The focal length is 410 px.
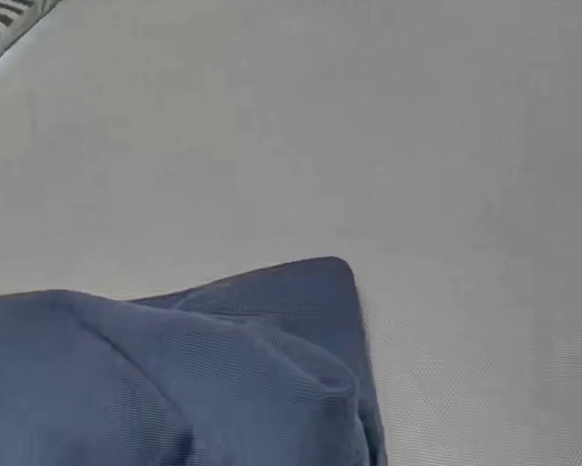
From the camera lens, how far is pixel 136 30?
39.5 centimetres

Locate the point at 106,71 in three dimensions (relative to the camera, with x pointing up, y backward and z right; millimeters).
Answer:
(158, -348, -163)

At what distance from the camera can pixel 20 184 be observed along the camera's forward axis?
0.27m

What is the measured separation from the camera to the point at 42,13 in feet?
2.97

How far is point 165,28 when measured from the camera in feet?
1.19

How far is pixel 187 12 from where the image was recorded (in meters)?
0.38

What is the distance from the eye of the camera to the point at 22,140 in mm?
327

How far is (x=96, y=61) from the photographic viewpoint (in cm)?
38.1

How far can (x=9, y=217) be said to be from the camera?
0.808 ft

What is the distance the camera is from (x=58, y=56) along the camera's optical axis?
1.568 ft
